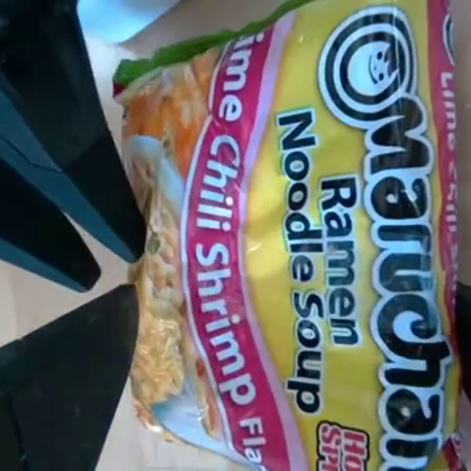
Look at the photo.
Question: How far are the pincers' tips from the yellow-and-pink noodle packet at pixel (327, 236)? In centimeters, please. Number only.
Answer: 2.7

